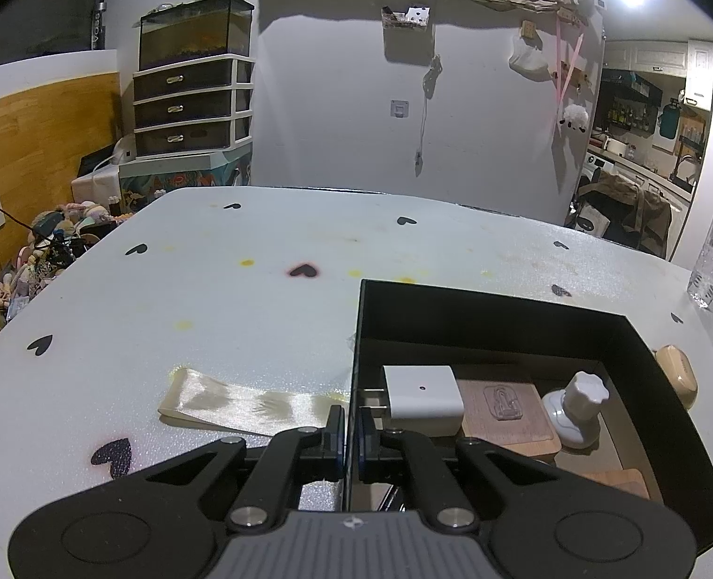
camera to the table @ column 212, row 296 distance pls
=> 29.6 cm
camera to the cream ribbon @ column 249, row 400 distance pls
=> 19.9 cm
camera to the white charger plug @ column 423, row 396 distance pls
=> 18.2 cm
